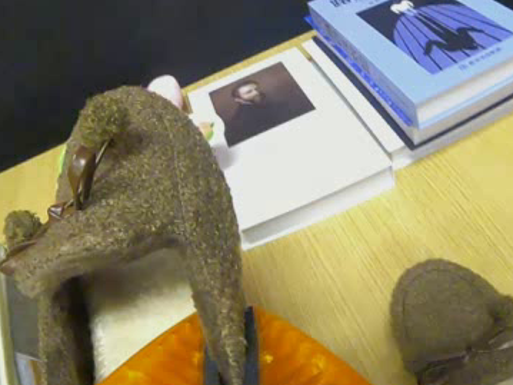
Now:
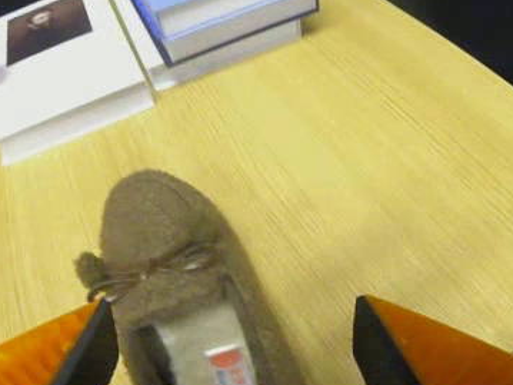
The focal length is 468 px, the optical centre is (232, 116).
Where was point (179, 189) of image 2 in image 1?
[468, 277]
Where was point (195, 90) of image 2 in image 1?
[431, 168]
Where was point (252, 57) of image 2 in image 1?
[479, 128]
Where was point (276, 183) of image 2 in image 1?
out of view
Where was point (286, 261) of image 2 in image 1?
out of view
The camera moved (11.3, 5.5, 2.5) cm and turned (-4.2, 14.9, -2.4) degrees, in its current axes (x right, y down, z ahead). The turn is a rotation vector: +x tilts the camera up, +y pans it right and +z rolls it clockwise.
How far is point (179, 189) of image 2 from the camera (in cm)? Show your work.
Same point in image 1: (468, 277)
Lens distortion: too large to triangulate
Depth ≈ 28.3 cm
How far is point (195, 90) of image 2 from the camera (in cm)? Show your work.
Same point in image 1: (431, 168)
Lens distortion: too large to triangulate
Depth ≈ 43.7 cm
